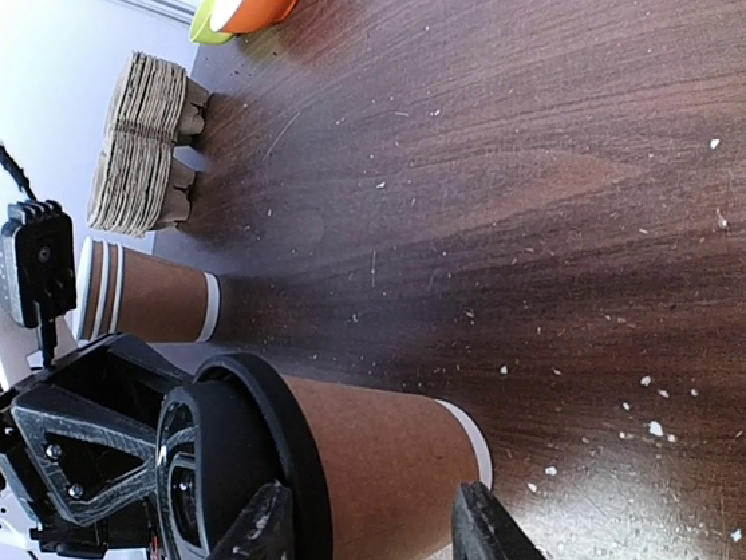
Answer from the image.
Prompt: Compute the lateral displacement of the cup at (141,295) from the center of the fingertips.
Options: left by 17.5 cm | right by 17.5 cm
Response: left by 17.5 cm

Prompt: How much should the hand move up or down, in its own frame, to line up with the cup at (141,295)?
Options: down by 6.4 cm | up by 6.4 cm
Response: down by 6.4 cm

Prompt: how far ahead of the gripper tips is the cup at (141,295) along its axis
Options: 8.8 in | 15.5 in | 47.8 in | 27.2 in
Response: 8.8 in

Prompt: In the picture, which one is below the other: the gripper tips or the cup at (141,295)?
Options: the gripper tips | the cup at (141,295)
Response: the gripper tips

